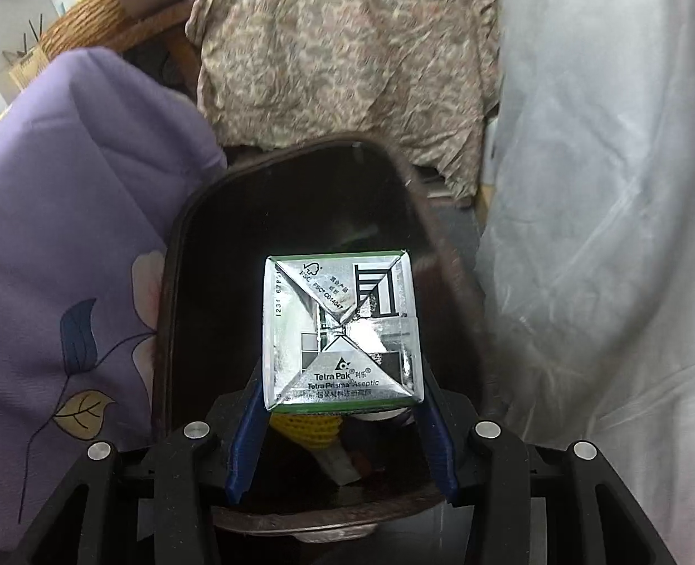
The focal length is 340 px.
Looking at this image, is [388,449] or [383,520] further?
[388,449]

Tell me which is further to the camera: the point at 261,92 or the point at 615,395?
the point at 261,92

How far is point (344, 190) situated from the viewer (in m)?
0.332

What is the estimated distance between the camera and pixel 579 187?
0.238 metres

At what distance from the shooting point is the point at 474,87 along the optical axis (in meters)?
0.550

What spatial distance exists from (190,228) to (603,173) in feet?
1.153

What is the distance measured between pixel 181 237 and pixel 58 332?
159mm

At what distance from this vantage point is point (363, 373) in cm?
9.0

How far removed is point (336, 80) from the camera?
1.812ft

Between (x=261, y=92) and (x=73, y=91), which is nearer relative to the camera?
(x=73, y=91)

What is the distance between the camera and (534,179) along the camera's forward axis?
0.302 metres

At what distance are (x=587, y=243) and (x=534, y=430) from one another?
0.270 meters

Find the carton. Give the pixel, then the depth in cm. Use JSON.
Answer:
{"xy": [341, 333], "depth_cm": 9.4}

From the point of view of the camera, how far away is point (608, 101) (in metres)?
0.171

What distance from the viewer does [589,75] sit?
17.7 cm

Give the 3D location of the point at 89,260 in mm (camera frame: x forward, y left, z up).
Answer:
(160, 152, 13)

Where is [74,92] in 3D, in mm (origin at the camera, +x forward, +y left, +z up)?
(144, 178, 124)

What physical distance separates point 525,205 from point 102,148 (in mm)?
399
